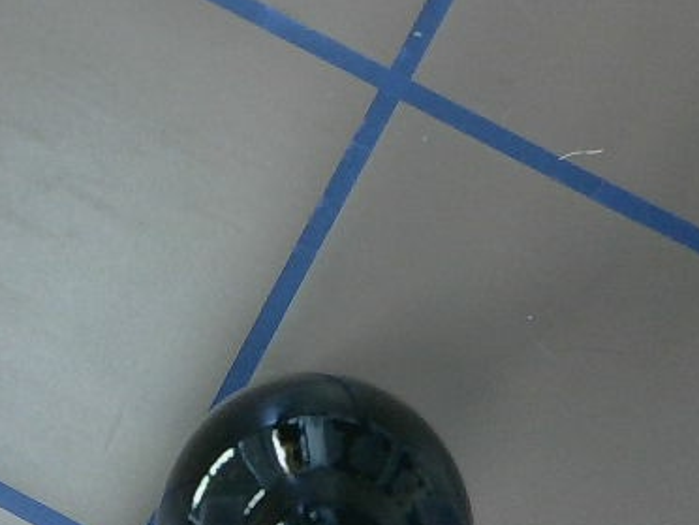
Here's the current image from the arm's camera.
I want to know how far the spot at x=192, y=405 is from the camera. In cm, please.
37.9 centimeters.
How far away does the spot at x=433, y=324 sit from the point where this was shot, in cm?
38.5 centimeters.
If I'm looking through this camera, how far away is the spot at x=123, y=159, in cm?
37.3 centimeters.
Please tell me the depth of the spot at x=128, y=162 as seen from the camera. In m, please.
0.373 meters.
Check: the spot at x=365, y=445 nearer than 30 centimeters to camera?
Yes.
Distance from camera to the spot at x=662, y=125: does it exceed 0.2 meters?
Yes.
